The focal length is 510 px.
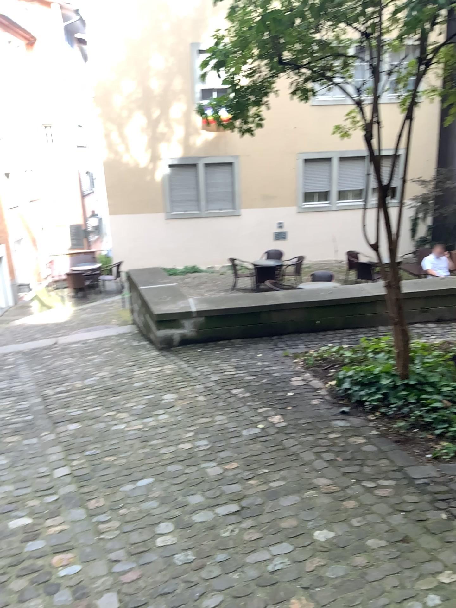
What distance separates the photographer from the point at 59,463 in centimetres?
299

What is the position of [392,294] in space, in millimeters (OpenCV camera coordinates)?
(1232, -21, 3787)

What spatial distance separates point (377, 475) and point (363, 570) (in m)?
0.75

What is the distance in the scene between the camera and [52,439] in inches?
131

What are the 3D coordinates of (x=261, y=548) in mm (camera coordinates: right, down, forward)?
(147, 1075, 2168)

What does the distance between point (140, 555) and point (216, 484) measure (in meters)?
0.61

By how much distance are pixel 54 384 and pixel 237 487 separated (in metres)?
2.38

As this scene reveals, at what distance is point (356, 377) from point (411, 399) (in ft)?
1.64

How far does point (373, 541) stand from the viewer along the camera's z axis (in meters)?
2.18

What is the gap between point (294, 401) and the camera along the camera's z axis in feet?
12.3

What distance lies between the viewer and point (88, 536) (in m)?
2.31

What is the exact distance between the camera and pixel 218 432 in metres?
3.30

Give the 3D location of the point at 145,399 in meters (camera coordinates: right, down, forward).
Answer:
(-0.64, 0.79, 3.93)

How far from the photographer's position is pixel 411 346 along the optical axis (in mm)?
4301

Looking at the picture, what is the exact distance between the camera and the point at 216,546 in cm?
220

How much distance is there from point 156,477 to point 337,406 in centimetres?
145

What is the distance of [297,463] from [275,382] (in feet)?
4.22

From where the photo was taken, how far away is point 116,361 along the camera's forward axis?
4977 millimetres
